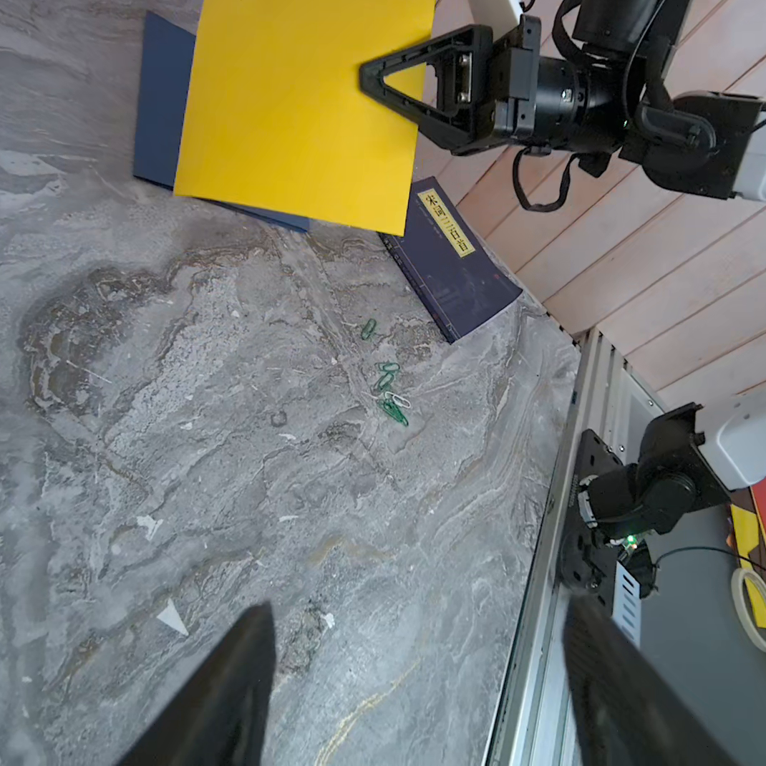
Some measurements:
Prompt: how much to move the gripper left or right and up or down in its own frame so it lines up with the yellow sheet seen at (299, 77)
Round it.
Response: 8 centimeters left and 9 centimeters up

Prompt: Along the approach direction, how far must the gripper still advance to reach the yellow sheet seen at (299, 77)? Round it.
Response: 28 centimeters

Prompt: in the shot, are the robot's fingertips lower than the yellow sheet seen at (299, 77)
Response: yes

